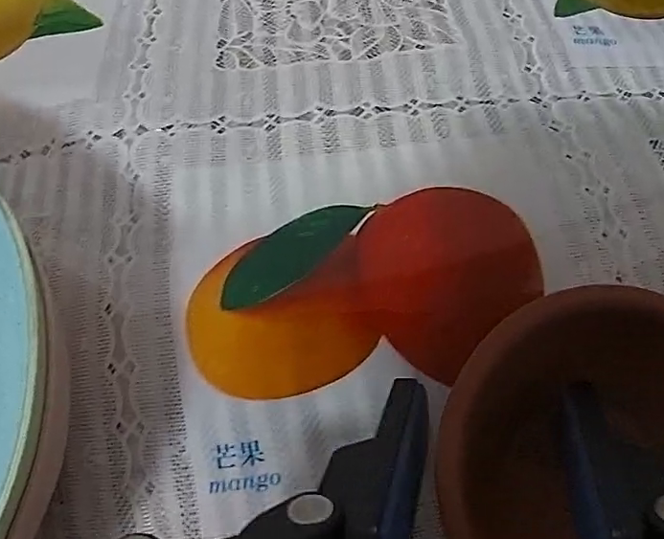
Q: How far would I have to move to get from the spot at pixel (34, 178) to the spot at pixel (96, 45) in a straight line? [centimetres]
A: about 5.0 centimetres
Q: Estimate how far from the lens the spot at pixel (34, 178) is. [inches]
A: about 6.1 inches
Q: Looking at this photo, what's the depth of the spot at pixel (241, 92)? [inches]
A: about 6.5 inches
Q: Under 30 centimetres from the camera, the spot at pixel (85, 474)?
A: yes
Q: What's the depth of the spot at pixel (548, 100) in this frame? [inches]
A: about 6.3 inches
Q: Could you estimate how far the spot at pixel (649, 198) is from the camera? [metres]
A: about 0.144 metres
